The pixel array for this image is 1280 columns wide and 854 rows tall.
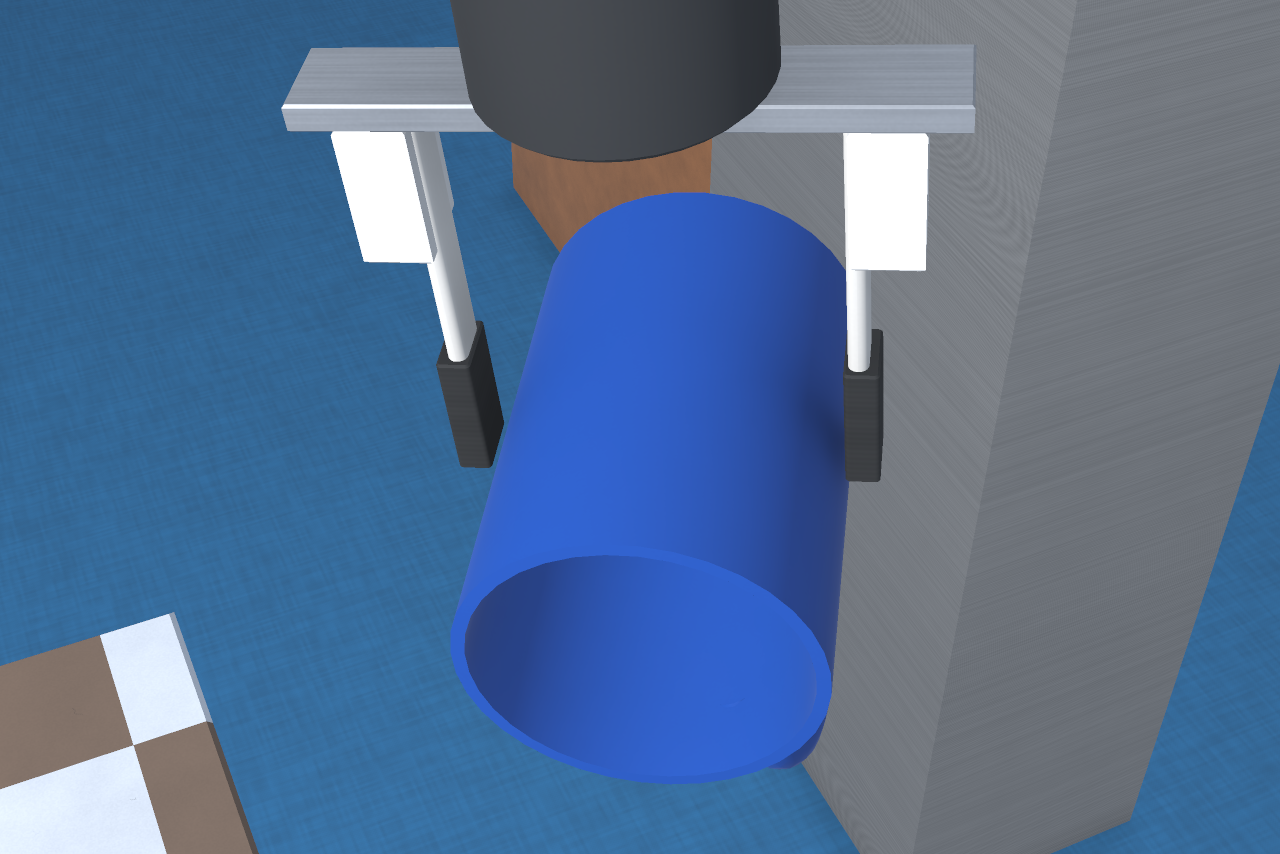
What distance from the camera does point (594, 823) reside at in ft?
4.860

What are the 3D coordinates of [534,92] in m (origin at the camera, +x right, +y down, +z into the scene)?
(-0.018, -0.056, 0.297)

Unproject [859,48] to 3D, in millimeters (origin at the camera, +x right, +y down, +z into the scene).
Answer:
(40, -69, 323)

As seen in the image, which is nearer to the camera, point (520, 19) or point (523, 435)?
point (520, 19)

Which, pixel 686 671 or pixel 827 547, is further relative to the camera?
pixel 686 671

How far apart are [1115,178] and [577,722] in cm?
66.6

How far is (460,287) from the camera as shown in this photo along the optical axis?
1.202 ft

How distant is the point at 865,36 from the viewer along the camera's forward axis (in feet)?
3.518

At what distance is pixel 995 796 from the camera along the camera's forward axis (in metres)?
1.354

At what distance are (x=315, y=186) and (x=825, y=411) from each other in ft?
6.121

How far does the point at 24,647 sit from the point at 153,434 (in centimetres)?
29.6

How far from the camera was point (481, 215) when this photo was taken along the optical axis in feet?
6.986

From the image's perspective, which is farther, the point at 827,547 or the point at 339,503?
the point at 339,503

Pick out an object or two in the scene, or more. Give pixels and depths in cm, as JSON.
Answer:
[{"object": "mug", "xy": [680, 465], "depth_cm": 34.8}]

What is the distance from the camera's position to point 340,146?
13.11 inches

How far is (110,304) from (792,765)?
1724 millimetres

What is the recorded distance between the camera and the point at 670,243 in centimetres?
39.6

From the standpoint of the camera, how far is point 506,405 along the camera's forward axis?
73.74 inches
